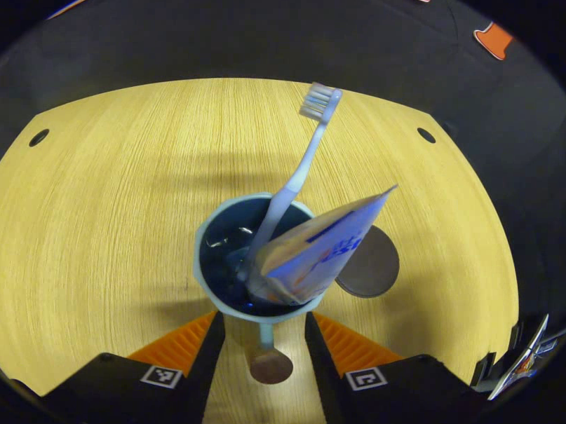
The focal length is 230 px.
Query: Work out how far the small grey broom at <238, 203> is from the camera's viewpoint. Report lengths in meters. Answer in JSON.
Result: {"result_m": null}
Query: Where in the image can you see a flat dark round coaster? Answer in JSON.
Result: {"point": [376, 269]}
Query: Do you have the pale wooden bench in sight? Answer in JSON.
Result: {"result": true}
